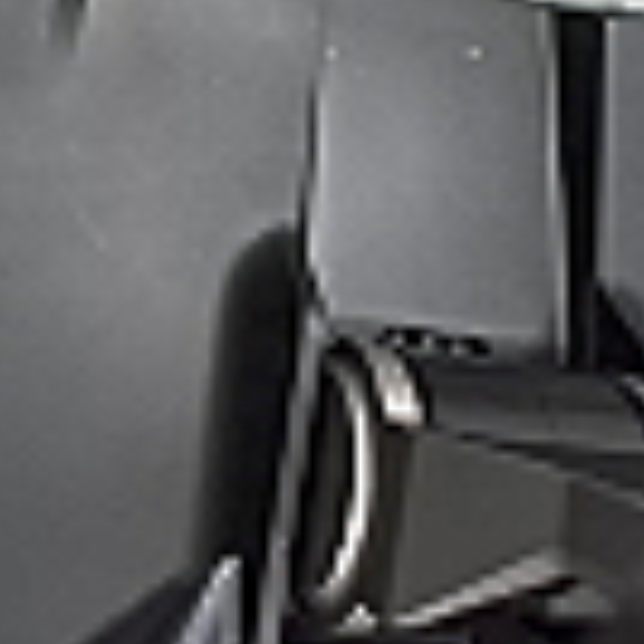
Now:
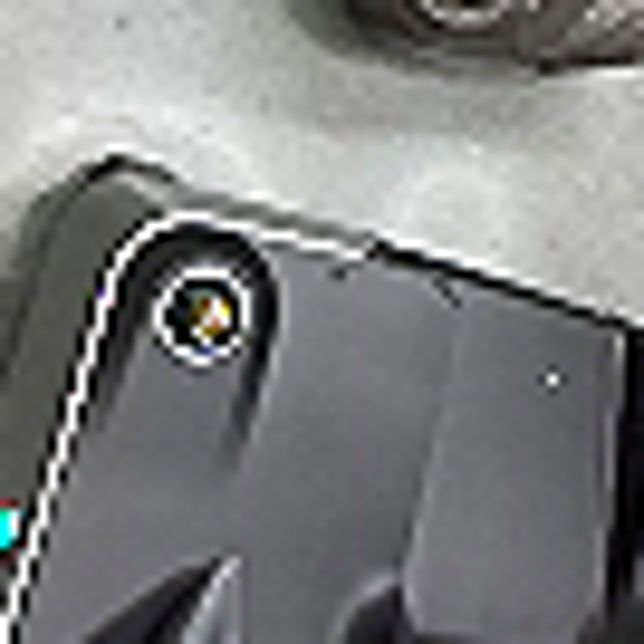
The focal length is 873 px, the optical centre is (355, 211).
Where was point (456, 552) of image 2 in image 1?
[374, 226]
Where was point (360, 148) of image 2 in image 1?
out of view
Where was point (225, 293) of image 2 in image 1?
out of view
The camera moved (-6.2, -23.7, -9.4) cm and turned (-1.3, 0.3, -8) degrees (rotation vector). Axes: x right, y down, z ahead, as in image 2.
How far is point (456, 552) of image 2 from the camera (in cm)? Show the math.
In image 1: (374, 226)
Lens distortion: small
With the camera's turn undone = (374, 226) rotated by (1.3, -0.3, 8) degrees = (369, 208)
Disparity in y = 208 − 552 = -344 px
Pixels from centre = 208 − 211 = -3 px
Depth = (focal length × move down − pixels from centre × move ahead) / disparity = (873 × (-23.7) − (-3) × (-9.4)) / (-344) = (-20690.1 − 28.2) / (-344) = -20718.3 / (-344) = 60.2 cm
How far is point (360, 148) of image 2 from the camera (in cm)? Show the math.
In image 1: out of view, so can't triangulate
Estimated depth ≈ 85.2 cm
